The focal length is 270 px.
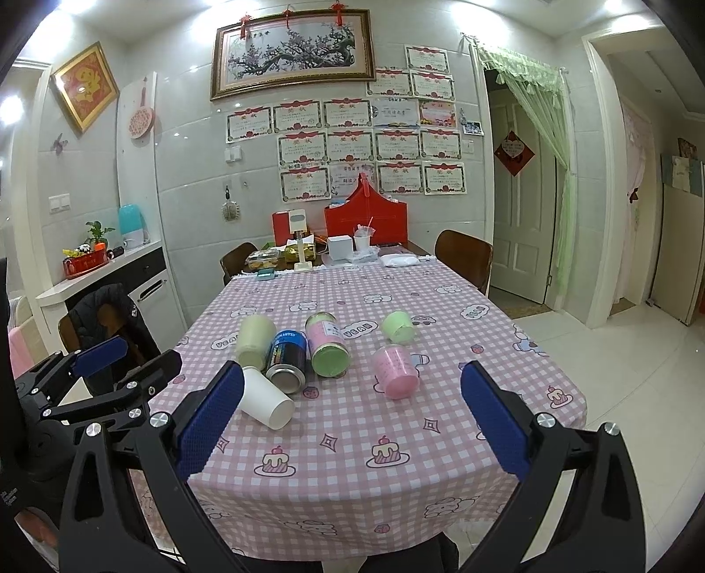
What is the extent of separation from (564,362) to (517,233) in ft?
4.262

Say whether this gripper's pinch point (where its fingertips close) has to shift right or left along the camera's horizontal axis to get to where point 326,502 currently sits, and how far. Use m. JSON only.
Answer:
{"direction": "left", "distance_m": 0.031}

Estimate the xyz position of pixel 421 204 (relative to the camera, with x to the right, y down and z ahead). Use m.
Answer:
(0.412, -0.486, 1.532)

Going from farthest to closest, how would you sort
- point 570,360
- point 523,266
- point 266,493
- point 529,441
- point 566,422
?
point 523,266, point 570,360, point 566,422, point 266,493, point 529,441

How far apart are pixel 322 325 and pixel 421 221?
4.115 ft

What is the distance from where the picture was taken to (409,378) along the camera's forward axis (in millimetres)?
378

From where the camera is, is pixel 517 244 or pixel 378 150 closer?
pixel 378 150

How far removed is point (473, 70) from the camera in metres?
1.223

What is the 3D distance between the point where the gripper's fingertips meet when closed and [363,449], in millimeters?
254

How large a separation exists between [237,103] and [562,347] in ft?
8.704

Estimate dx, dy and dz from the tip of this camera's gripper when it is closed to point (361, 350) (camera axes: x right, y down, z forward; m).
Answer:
(0.020, 0.090, 0.402)

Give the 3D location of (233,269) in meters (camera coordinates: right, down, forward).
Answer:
(-0.497, -0.072, 1.074)

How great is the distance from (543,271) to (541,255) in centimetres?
14.8

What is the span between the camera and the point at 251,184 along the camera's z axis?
139.9 cm

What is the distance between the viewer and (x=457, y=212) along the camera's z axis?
5.135 feet

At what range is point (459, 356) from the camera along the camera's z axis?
479mm

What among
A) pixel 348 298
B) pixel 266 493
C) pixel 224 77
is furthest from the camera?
pixel 224 77

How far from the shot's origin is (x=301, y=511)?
24.9 cm

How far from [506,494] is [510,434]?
1.243ft

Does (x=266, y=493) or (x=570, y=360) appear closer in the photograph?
(x=266, y=493)

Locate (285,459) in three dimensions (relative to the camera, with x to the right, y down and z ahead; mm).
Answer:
(-87, 226, 296)

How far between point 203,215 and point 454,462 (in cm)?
167.1

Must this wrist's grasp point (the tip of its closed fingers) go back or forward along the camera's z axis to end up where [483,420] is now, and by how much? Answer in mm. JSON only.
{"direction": "back", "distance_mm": 42}

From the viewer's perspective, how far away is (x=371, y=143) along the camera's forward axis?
1.383m

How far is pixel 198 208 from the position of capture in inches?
55.34

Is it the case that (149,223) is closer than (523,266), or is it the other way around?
(149,223)

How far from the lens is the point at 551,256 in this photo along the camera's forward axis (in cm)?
190.8
